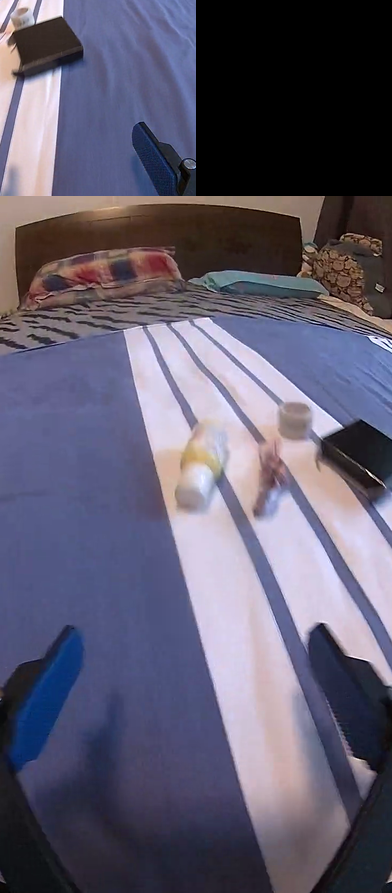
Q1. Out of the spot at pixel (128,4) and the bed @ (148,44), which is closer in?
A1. bed @ (148,44)

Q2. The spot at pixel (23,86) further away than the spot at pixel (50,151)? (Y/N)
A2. Y

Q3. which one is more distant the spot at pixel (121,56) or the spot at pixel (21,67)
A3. spot at pixel (121,56)

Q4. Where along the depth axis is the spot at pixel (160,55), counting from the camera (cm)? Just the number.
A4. 23.0

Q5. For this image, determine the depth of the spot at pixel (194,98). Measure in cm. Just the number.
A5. 19.3

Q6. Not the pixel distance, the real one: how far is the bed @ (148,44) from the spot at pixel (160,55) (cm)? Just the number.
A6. 2.7

